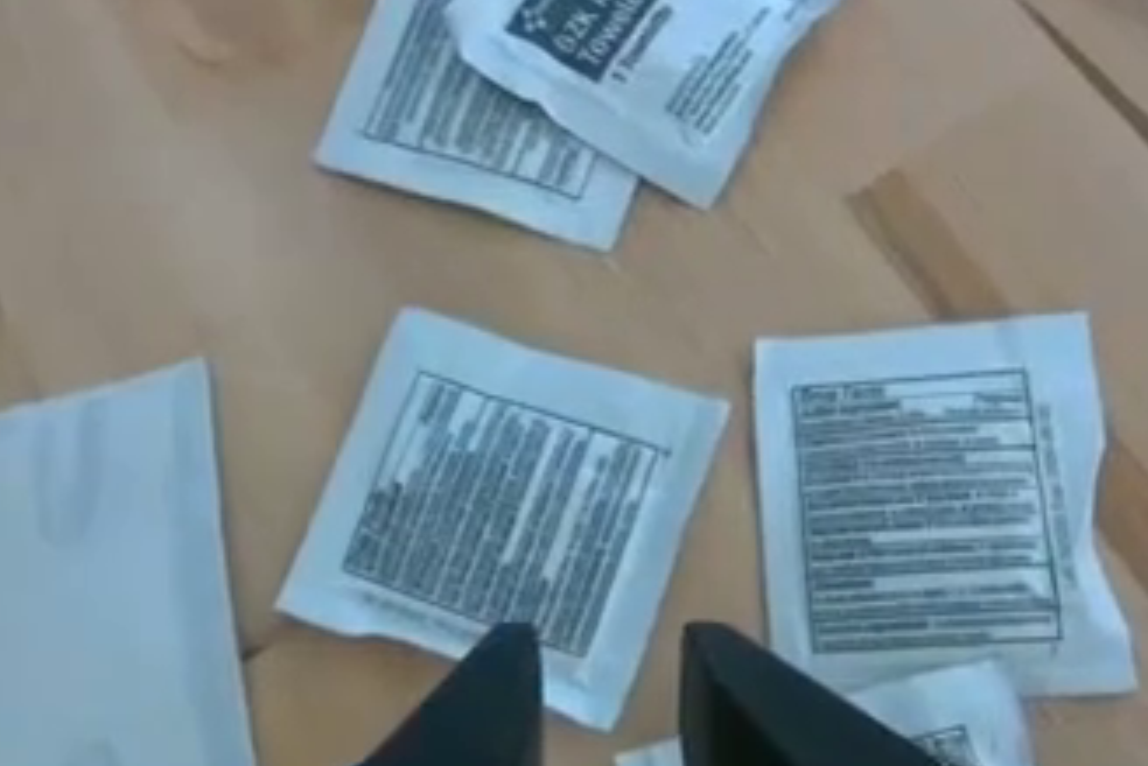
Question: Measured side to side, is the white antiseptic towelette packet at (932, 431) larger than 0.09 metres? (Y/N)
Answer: N.

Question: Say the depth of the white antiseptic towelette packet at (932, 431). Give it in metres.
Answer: 0.169

